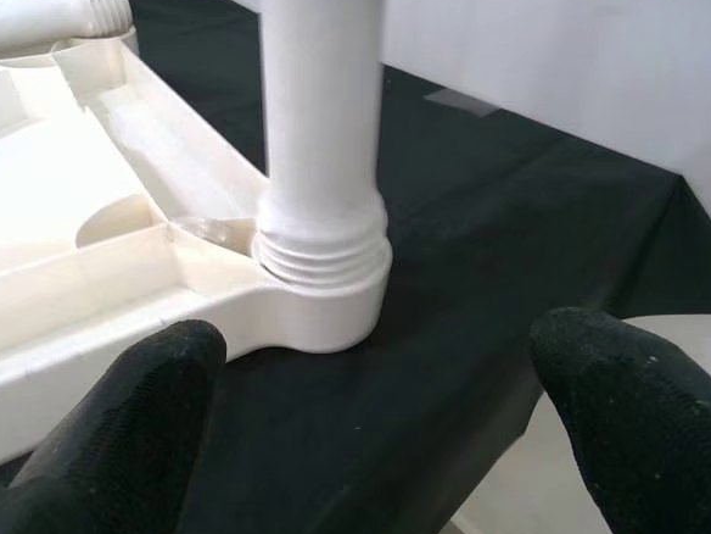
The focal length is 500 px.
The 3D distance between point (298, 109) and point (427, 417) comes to 4.6 inches.
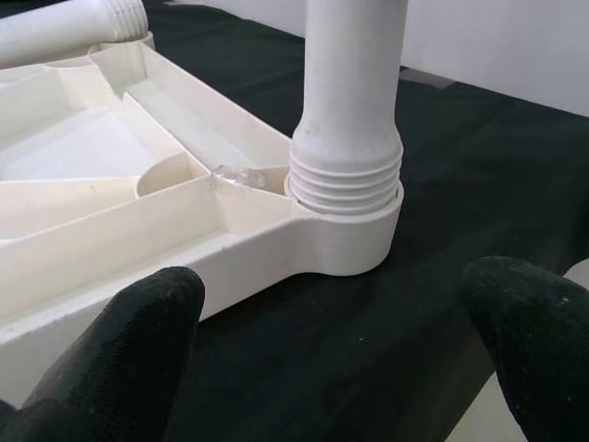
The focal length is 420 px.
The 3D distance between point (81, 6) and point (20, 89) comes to 3.9 inches.
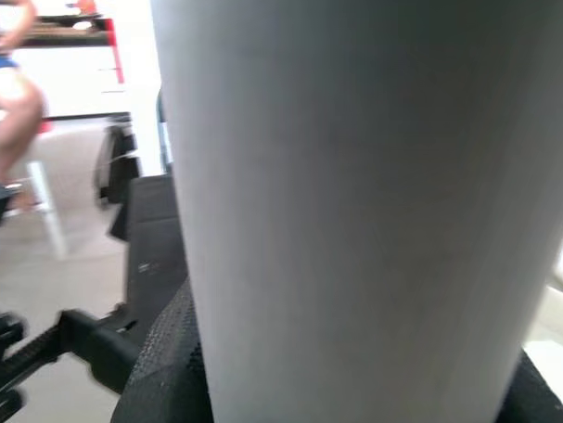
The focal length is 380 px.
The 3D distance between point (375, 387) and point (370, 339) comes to 0.4 inches.
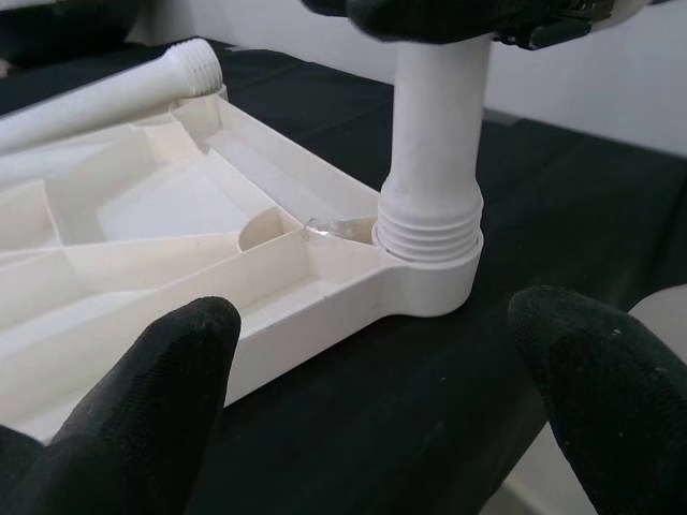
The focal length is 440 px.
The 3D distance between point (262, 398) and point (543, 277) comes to 6.5 inches.
